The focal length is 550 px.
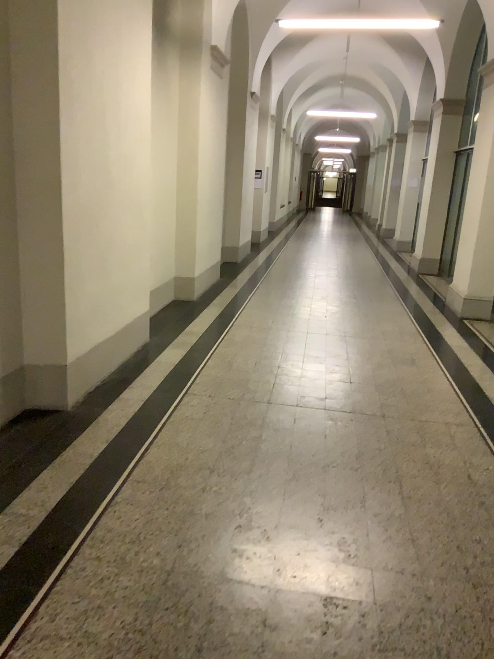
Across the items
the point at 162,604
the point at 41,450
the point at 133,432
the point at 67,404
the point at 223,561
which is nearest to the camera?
the point at 162,604

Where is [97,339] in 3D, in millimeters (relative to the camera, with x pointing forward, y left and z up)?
(4090, 1107, -131)

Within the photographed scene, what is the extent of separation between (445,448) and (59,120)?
3.03 meters

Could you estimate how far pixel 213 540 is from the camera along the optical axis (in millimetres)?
2375

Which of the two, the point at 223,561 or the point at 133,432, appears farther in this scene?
the point at 133,432

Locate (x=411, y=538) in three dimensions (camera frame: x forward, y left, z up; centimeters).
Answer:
(248, -75, -98)

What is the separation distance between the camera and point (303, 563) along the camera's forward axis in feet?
7.43

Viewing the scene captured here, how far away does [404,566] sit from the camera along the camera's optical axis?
229 cm

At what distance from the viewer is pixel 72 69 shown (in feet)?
10.8

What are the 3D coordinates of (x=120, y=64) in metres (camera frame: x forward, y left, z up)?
(3.97, 0.91, 1.87)

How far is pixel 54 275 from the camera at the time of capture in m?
3.34

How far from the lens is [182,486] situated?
2775mm

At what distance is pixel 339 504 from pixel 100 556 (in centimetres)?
116

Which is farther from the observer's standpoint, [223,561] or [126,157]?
[126,157]

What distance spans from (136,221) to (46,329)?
5.27 feet

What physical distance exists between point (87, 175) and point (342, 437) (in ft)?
7.80

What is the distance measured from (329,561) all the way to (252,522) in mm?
401

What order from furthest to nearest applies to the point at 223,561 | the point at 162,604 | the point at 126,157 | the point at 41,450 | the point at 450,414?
the point at 126,157, the point at 450,414, the point at 41,450, the point at 223,561, the point at 162,604

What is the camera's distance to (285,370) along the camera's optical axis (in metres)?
4.53

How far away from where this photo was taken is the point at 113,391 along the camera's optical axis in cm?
394

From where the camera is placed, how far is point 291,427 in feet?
11.6

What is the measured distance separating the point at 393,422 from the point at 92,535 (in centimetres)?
215
